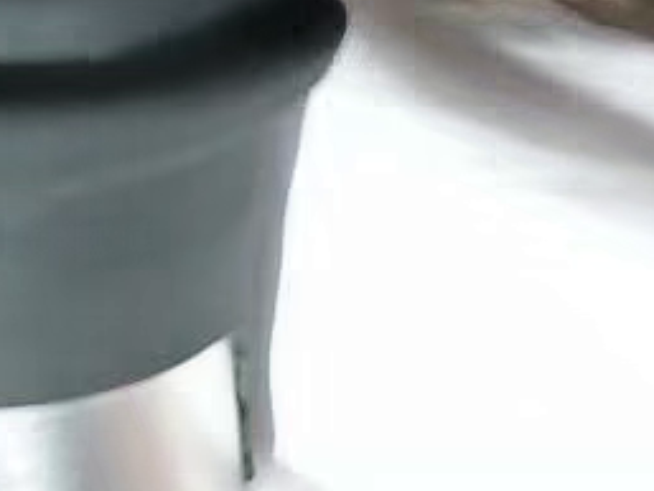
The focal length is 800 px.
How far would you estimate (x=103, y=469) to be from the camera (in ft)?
0.550

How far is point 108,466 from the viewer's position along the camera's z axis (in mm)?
168

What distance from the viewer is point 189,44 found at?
0.128m

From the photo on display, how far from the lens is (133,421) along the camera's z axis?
6.45 inches

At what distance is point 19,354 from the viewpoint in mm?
151

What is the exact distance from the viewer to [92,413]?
0.525 ft

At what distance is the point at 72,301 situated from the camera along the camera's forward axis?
0.481 feet

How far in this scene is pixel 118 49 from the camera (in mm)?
122
